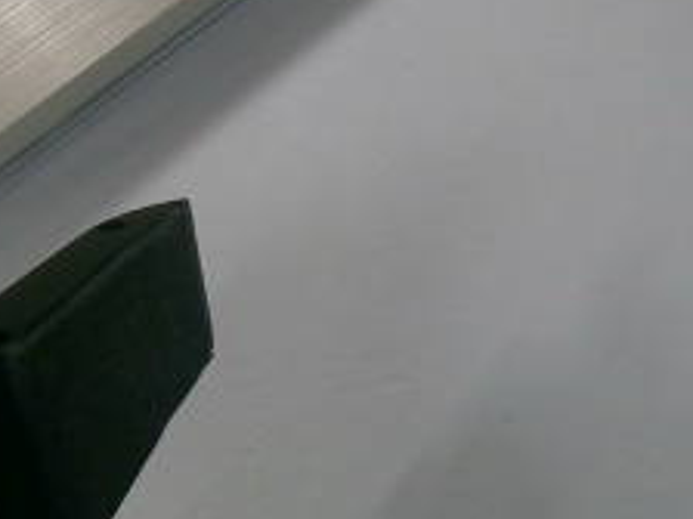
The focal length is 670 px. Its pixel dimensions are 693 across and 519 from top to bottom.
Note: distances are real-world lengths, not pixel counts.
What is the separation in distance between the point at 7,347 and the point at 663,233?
147mm

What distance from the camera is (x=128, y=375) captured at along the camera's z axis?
87 millimetres

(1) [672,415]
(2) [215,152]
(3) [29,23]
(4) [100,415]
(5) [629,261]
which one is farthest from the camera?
(3) [29,23]

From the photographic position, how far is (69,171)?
228 mm

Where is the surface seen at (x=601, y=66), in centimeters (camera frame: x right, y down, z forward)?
(7.9, -6.0, 19.7)

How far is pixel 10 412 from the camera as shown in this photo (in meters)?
0.071

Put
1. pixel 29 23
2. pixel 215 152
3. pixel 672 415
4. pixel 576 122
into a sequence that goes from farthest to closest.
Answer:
pixel 29 23
pixel 215 152
pixel 576 122
pixel 672 415

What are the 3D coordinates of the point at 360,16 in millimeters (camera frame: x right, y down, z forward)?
(5, -85, 236)

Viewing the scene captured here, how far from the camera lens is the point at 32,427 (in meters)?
0.072

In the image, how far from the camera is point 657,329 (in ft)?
0.492

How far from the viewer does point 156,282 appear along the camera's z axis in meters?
0.093

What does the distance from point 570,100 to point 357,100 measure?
0.066m

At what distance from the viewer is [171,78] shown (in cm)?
24.0

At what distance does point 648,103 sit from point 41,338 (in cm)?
17.2

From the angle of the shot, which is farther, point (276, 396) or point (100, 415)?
point (276, 396)

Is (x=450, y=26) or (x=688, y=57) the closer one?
(x=688, y=57)

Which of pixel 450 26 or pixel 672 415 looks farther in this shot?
pixel 450 26

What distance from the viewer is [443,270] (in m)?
0.174

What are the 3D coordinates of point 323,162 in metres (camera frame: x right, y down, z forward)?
(-0.006, -0.029, 0.204)

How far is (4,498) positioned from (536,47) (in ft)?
0.617

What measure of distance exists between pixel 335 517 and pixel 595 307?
0.253 ft

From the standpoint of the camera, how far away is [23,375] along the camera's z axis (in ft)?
0.232

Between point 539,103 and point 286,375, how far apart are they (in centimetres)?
10.8
